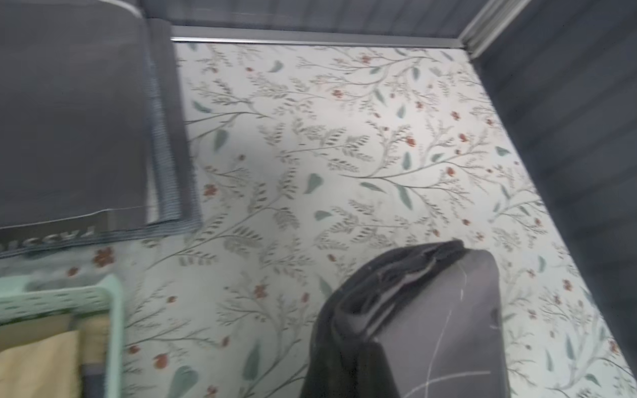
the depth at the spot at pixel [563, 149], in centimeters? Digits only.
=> 55
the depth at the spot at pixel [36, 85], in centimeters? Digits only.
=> 33
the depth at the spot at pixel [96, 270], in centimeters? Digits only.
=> 32
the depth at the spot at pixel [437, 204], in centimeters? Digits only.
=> 46
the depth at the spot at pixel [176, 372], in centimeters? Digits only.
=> 31
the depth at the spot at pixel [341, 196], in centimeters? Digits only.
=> 42
